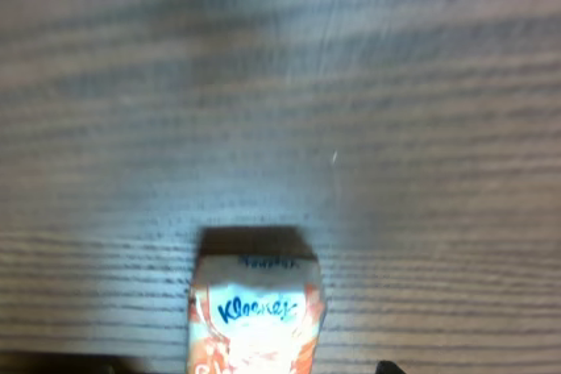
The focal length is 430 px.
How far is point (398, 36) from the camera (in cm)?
14.3
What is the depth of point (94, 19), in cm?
14.1
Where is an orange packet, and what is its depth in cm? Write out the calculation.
Location: (256, 294)
Edges: (188, 338), (315, 344)
Size in pixels = √((315 - 188)² + (344 - 338)²) = 127 px
Actual size ≈ 4.9 cm
Depth = focal length × actual size / size in pixels = 430 × 4.9 / 127 = 16.6 cm
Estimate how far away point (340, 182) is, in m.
0.166
